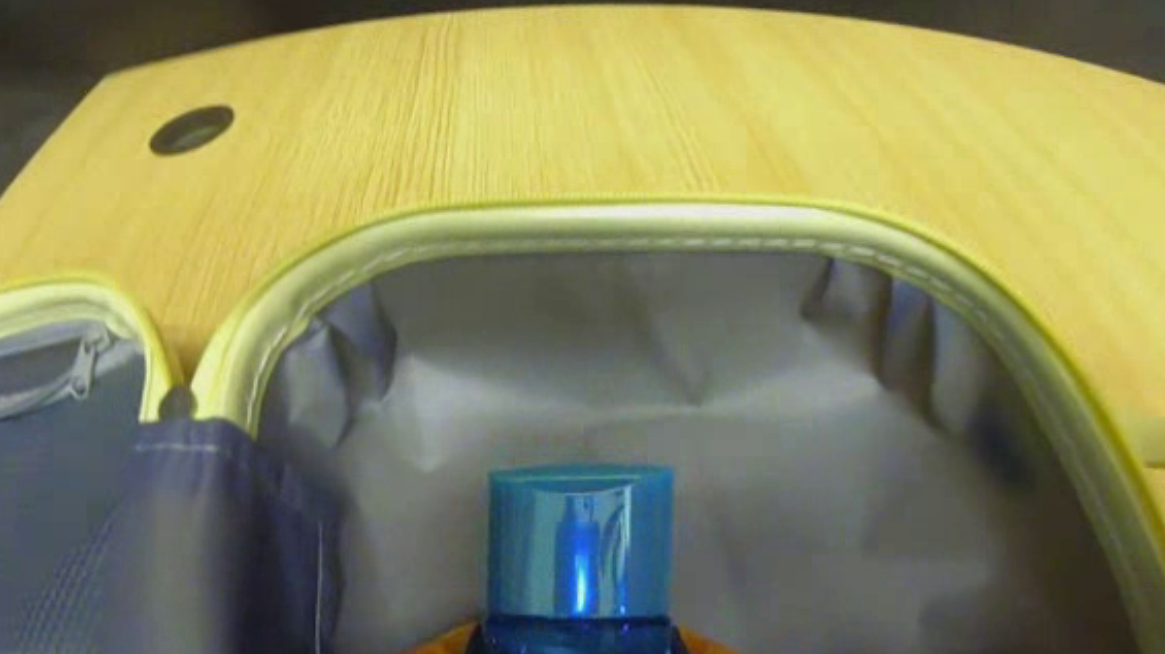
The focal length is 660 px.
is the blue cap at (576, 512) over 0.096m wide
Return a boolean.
False
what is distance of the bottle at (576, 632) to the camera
0.125m or so.
